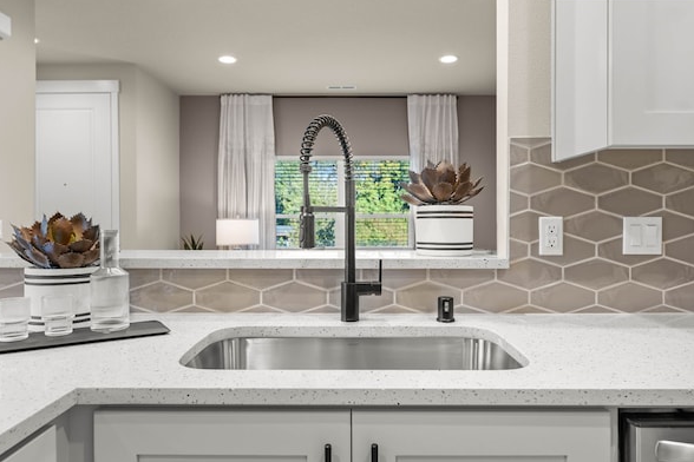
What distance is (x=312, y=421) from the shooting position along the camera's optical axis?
2.57 ft

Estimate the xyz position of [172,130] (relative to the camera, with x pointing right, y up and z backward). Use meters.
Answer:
(-1.93, 1.12, -5.70)

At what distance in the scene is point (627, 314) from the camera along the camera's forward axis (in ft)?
4.37

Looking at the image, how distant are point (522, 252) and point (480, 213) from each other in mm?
4629

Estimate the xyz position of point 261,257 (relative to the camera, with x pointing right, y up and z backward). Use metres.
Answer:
(-0.23, -0.07, -1.39)

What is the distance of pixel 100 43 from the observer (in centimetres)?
412

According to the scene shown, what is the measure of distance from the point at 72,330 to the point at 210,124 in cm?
508

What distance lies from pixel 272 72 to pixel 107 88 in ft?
4.90

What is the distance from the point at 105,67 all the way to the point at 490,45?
341 cm

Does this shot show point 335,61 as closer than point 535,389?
No

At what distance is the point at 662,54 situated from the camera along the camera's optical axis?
1007 millimetres

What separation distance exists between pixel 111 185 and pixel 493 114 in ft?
13.5

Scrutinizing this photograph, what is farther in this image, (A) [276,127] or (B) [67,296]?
(A) [276,127]

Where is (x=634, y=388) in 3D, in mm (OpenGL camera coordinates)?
(429, -235, -771)

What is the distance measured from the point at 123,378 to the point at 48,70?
16.0 feet

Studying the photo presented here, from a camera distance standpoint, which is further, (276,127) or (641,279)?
(276,127)

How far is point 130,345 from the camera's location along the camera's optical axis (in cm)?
104

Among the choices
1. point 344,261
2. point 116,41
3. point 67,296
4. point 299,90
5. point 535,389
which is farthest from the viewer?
point 299,90

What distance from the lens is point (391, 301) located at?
136 centimetres

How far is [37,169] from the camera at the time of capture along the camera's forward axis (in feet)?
15.3

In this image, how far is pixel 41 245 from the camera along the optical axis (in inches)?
45.8

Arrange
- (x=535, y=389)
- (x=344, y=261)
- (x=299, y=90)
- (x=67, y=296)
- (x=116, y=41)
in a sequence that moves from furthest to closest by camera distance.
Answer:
(x=299, y=90) > (x=116, y=41) > (x=344, y=261) > (x=67, y=296) > (x=535, y=389)

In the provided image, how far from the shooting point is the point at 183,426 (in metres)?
0.79
